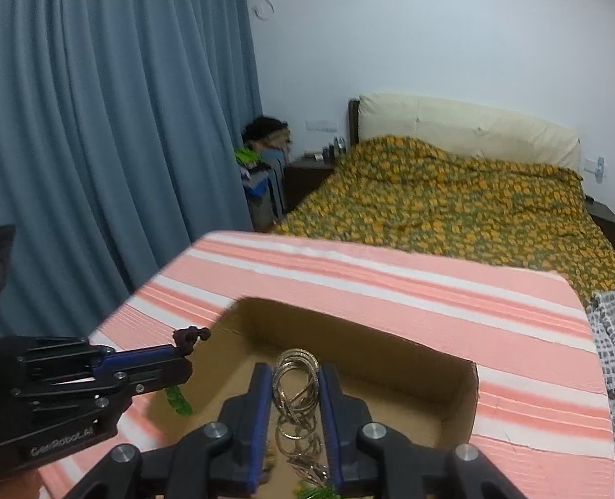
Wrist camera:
Give me the range from the camera to the point at [113, 186]. Answer in feet. Tell me briefly.
=> Around 4.1 ft.
What depth would a depth sensor at the camera report for the point at [413, 163] (feet)? Tell me briefly.
=> Close to 5.8 ft.
Please tell me the depth of the point at [249, 459] as seen from the camera. Answer in feet. Tell me briefly.
=> The depth is 0.2 ft.
Give me the range from the camera to the point at [485, 354]. Answer in feet. Tell me briefly.
=> About 1.2 ft.
